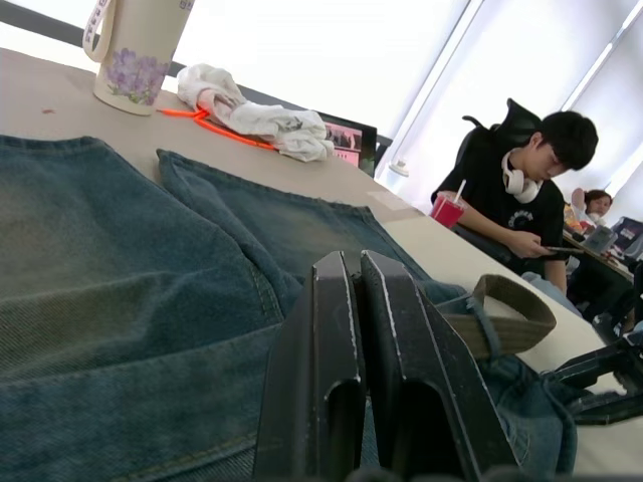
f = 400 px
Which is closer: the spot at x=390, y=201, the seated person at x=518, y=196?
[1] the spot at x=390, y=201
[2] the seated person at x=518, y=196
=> [1] the spot at x=390, y=201
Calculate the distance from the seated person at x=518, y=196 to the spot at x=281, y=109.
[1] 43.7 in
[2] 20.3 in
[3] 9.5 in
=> [1] 43.7 in
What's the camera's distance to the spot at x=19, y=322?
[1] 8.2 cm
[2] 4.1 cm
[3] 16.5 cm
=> [3] 16.5 cm
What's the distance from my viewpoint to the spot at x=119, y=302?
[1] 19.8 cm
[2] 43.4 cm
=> [1] 19.8 cm
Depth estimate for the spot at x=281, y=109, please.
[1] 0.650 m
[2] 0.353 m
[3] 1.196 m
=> [1] 0.650 m
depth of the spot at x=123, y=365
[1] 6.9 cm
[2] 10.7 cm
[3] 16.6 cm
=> [3] 16.6 cm
